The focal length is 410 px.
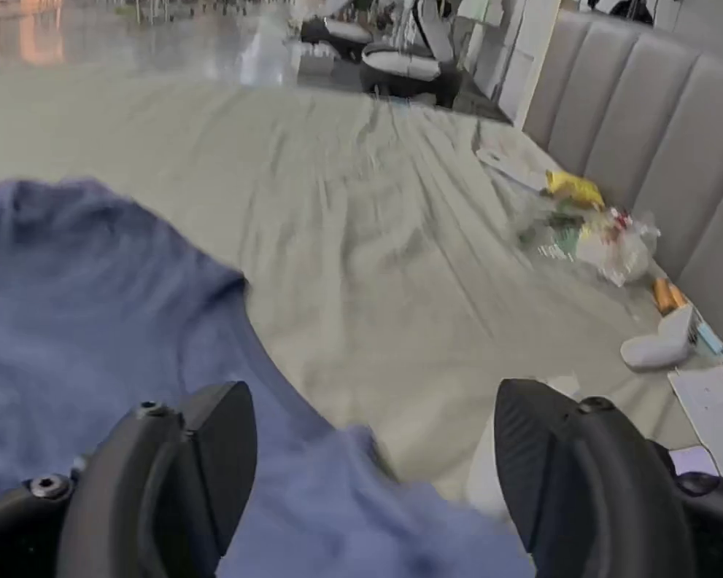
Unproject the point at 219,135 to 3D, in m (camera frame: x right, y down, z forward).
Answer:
(-0.237, -0.244, 0.622)

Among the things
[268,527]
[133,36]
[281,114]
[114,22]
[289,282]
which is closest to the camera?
[268,527]

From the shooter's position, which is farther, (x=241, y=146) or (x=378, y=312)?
(x=241, y=146)

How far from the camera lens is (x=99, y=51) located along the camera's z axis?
275.3cm

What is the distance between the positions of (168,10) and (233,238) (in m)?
5.525

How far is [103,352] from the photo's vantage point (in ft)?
0.957

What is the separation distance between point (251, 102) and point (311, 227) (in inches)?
17.90

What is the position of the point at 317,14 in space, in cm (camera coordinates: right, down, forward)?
(-45.6, -263.3, 338.3)

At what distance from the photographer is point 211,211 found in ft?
1.512

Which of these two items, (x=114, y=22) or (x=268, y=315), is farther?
(x=114, y=22)

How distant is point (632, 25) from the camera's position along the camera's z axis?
22.95 inches

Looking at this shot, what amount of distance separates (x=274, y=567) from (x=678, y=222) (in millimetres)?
668

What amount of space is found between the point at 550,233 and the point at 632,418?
1.057 feet

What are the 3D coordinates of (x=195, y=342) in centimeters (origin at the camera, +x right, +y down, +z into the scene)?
(-13.6, 4.7, 32.6)

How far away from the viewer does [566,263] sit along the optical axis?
52.4 cm

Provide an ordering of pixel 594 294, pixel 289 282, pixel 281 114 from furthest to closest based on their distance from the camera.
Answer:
pixel 281 114
pixel 594 294
pixel 289 282

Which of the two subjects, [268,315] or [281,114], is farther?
[281,114]

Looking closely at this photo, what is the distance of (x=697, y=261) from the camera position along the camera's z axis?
478 mm

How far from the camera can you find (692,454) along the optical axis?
0.302 metres

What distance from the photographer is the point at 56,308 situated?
0.305 m

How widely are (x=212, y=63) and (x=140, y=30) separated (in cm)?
161.8

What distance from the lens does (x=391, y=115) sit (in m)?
0.880

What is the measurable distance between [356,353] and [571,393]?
18.0 centimetres
